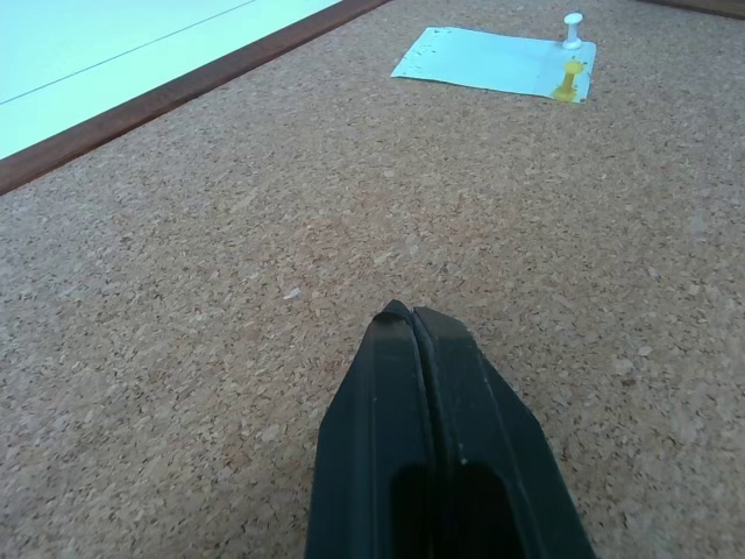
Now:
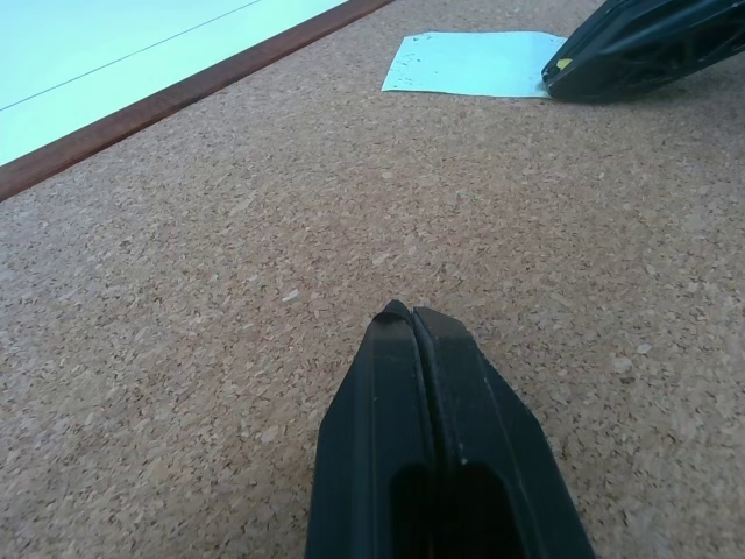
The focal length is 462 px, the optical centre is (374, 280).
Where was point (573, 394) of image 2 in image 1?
[574, 395]
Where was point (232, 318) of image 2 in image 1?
[233, 316]
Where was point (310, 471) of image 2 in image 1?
[310, 470]
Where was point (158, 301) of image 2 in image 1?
[159, 298]
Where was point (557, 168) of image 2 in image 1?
[559, 168]
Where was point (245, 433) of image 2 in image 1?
[245, 432]
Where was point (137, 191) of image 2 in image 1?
[138, 187]
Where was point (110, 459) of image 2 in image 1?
[109, 456]
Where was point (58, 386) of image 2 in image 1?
[58, 382]
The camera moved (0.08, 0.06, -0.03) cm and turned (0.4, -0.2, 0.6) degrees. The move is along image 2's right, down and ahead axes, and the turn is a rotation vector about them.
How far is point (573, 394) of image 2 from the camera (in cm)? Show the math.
In image 1: (574, 395)
Lens distortion: small
With the camera's turn undone = (574, 395) rotated by (-0.4, 0.2, -0.6) degrees = (577, 396)
Parallax in x = 577 − 573 = 4 px, too small to triangulate
Depth by eye ≈ 9.7 cm
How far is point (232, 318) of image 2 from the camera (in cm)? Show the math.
In image 1: (233, 316)
Lens distortion: small
With the camera's turn undone = (233, 316) rotated by (-0.4, 0.2, -0.6) degrees = (235, 321)
Parallax in x = 235 − 232 = 3 px, too small to triangulate
Depth by eye ≈ 11.6 cm
